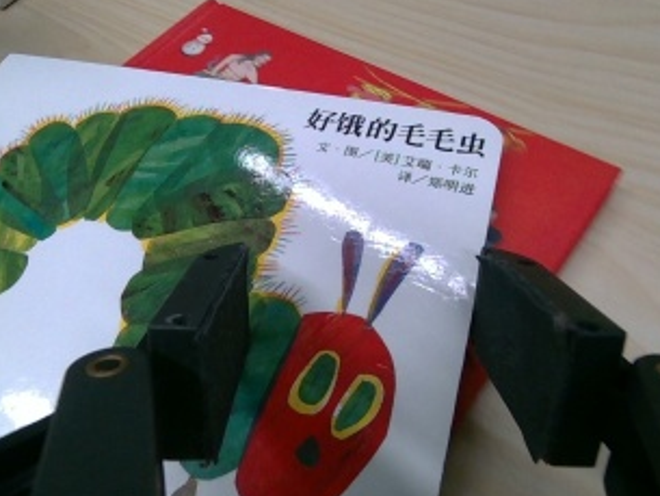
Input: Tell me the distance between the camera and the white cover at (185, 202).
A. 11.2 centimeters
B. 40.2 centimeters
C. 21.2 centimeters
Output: A
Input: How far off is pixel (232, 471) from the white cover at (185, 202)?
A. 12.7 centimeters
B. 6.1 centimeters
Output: B
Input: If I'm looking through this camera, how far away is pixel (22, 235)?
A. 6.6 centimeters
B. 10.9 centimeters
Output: B
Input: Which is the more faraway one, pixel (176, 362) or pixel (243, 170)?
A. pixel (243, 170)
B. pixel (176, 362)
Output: A
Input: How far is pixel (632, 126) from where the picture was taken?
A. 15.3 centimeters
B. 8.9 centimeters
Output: A
